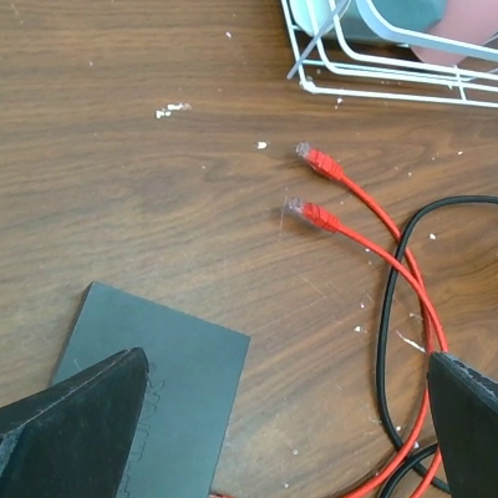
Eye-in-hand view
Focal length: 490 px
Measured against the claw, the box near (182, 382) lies left.
